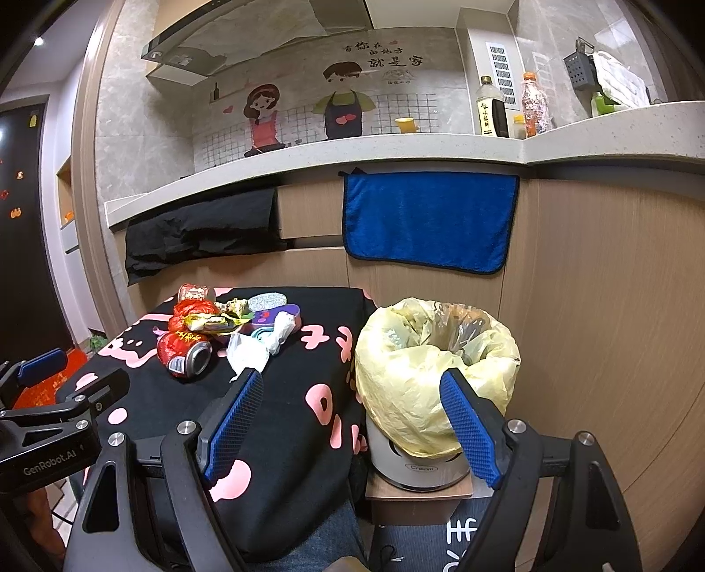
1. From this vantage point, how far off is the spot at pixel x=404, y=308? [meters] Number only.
0.467
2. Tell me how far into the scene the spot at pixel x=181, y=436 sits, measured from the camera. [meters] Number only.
0.066
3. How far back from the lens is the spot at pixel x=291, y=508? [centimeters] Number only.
20.4
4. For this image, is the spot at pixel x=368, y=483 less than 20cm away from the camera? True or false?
False.
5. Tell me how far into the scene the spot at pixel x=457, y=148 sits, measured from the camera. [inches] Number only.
17.6
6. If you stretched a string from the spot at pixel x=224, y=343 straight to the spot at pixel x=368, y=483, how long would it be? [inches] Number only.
15.0
